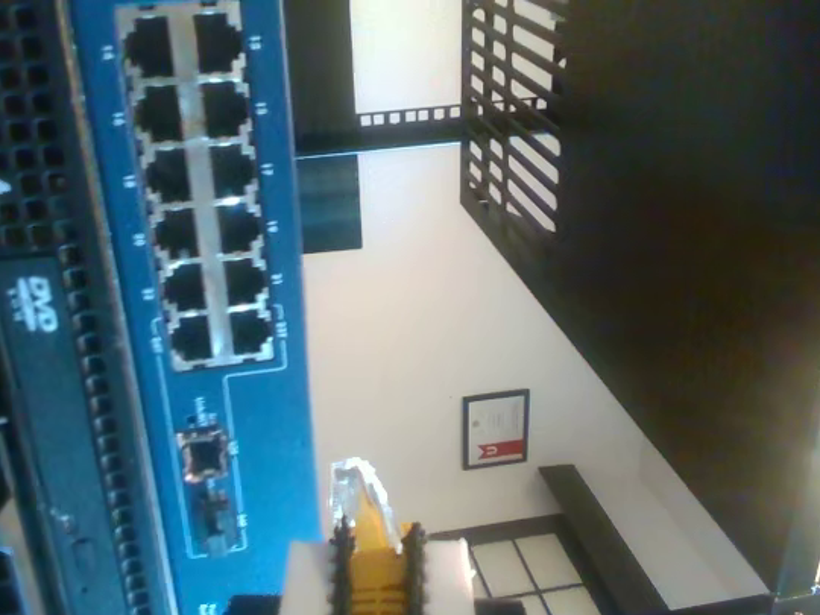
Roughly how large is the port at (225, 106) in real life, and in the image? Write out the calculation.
Real size ≈ 1.1 cm
Opposite edges: (222, 83), (229, 136)
Size in pixels = √((229 − 222)² + (136 − 83)²) = 53 px
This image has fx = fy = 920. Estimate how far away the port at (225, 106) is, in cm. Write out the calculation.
Depth = focal length × real size / size in pixels = 920 × 1.1 / 53 = 19.1 cm
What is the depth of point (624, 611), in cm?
287.8
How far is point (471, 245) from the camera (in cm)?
294.2
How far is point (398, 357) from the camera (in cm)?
312.4
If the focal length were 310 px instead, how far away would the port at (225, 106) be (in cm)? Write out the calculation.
Depth = focal length × real size / size in pixels = 310 × 1.1 / 53 = 6.4 cm
